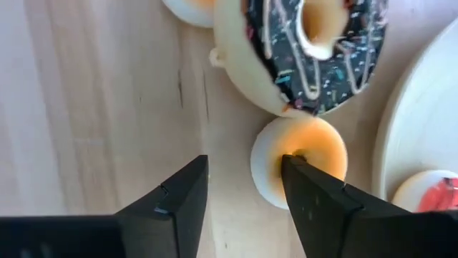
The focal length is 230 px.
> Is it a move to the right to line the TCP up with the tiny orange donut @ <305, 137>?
yes
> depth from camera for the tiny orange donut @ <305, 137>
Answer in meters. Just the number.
0.115
